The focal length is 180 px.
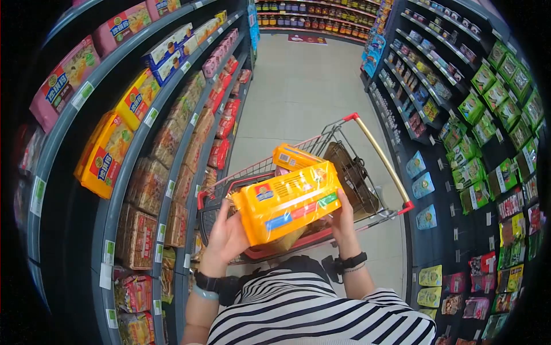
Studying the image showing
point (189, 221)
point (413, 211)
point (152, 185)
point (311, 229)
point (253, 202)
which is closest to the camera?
point (253, 202)

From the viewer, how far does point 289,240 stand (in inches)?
21.50

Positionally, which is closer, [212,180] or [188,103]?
[188,103]

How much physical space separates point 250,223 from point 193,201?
2.390 ft

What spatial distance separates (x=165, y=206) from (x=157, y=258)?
0.228 m

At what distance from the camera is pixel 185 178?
0.865 metres

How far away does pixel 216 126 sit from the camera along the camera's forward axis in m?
1.144

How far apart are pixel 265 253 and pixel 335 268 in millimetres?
246

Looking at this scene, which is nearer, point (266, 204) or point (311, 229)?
point (266, 204)

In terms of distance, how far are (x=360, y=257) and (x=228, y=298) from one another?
30.6 cm

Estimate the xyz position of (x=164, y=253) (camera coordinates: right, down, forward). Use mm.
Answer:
(-616, 425, 705)

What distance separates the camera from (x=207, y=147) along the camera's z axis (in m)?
1.066

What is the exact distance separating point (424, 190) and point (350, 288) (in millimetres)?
1233

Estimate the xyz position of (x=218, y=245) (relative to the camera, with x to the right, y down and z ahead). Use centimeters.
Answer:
(-12.5, 14.3, 31.2)

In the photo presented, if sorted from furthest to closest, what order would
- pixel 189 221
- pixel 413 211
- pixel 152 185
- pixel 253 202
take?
pixel 413 211 → pixel 189 221 → pixel 152 185 → pixel 253 202

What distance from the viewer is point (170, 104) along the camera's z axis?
2.681 feet

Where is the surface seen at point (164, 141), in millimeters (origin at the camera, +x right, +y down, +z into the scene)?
(-503, -133, 633)

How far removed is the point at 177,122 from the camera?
0.702 m

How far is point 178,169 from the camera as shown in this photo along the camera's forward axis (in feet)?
2.387

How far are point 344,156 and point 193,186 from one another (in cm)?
82.8

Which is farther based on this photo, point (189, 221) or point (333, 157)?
point (189, 221)

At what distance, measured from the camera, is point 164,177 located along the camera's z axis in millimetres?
637

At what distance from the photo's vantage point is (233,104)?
1484 mm
